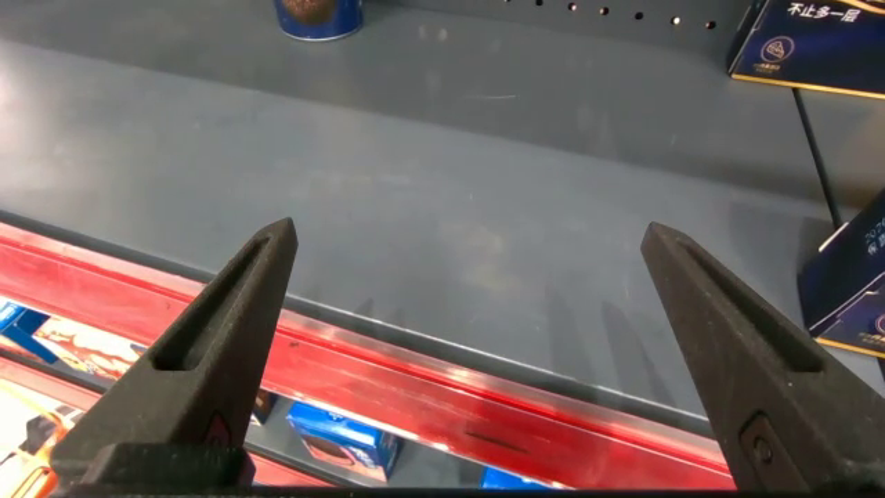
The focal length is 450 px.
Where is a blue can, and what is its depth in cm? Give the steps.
Position in the image: (306, 21)
Edges: (280, 20), (361, 20)
Apparent size = 361 - 280 = 81 px
Physical size: about 5.6 cm
Depth = focal length * physical size / apparent size = 450 * 5.6 / 81 = 31.1 cm
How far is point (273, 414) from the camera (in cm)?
54.7
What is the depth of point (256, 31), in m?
0.323
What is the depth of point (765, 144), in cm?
24.6
